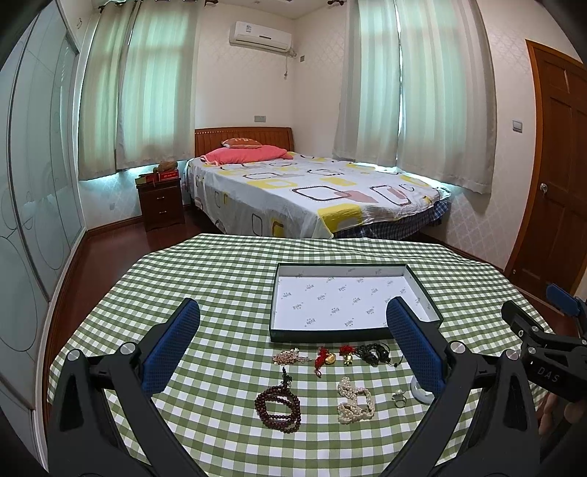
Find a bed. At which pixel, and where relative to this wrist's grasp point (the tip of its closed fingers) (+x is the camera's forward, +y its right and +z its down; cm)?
[312, 191], offset (88.4, 8.5, -24.2)

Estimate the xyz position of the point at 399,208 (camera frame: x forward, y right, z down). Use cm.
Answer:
(107.3, 54.5, -14.6)

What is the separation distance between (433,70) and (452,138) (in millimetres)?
600

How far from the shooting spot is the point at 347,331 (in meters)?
0.338

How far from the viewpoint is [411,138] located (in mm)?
1600

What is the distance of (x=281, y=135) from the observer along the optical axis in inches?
112.26

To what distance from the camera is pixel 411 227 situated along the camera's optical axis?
48.60 inches

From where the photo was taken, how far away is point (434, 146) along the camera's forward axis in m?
1.437

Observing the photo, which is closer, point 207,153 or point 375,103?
point 375,103

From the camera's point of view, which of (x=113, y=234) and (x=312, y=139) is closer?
(x=113, y=234)

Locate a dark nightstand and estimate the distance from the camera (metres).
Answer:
[161, 202], 1.920 metres

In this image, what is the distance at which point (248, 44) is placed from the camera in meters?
2.021

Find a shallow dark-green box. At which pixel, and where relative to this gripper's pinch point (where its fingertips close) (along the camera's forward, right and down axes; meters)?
[419,288], offset (0.315, 0.286, 0.083)

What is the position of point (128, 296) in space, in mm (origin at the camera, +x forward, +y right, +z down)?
(417, -391, 141)

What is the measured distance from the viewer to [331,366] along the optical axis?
0.310 metres

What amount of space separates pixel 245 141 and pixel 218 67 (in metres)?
1.079

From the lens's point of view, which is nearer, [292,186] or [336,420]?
[336,420]

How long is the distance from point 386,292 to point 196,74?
261.5 centimetres

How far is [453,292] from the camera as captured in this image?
46.1 cm

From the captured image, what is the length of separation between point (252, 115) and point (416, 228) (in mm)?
2351

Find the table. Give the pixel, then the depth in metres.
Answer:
(220, 279), 0.513 metres
